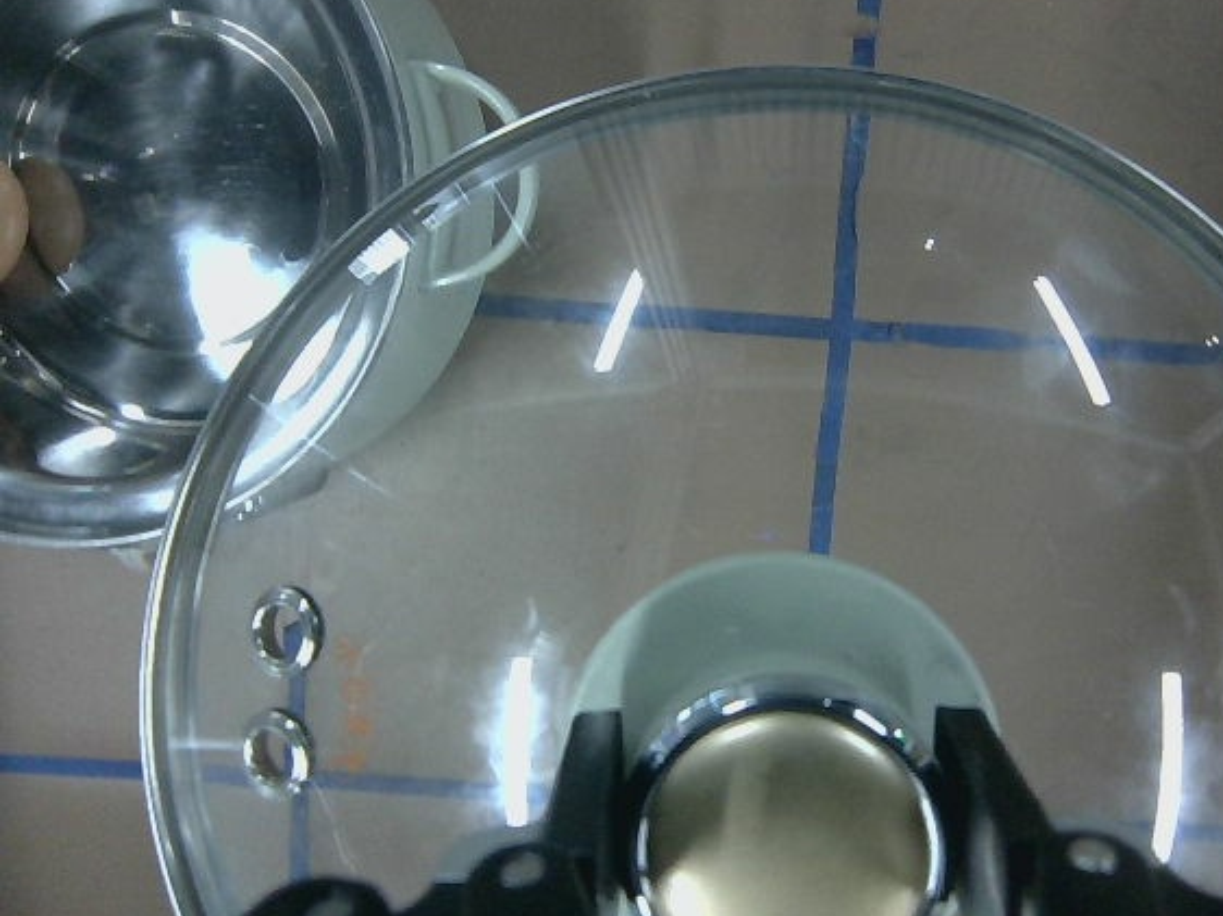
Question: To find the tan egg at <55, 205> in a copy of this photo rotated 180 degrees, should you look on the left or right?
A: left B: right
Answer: B

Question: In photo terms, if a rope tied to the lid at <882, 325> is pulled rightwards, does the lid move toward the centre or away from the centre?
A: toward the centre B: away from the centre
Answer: B

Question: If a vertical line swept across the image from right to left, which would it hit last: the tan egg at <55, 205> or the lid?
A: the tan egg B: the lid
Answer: A

